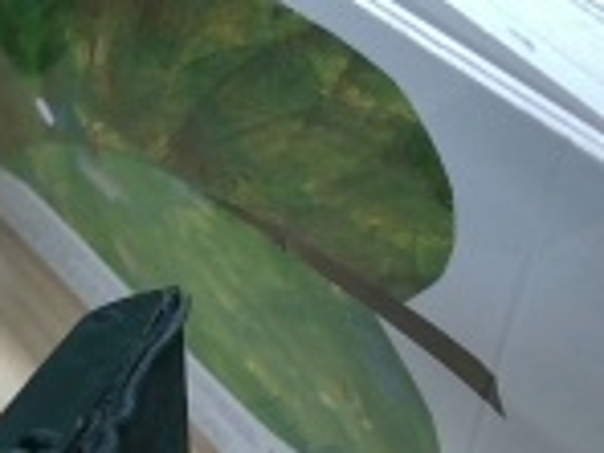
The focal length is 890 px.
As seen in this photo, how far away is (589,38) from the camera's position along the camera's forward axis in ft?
0.241

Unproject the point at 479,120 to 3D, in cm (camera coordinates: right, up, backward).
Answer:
(1.5, 0.9, -7.3)

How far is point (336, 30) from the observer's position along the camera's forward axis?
0.270ft

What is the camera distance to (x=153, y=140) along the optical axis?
0.140 m

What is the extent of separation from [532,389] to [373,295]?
21 millimetres

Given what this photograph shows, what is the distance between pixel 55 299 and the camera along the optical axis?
0.747 feet

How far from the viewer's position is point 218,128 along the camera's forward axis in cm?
10.8

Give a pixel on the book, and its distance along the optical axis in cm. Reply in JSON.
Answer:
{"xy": [275, 153], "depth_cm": 9.8}

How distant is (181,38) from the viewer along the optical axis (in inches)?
4.08

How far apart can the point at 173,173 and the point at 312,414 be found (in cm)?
4.5

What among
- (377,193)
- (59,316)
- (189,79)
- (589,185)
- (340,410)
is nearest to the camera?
(589,185)

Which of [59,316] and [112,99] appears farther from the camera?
[59,316]

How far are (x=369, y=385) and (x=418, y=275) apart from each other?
0.042 meters

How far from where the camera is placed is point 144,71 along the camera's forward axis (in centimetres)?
13.5

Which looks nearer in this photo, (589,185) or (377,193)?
(589,185)

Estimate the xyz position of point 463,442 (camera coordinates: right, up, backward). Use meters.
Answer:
(0.018, -0.024, -0.094)

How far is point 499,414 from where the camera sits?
8.7 cm
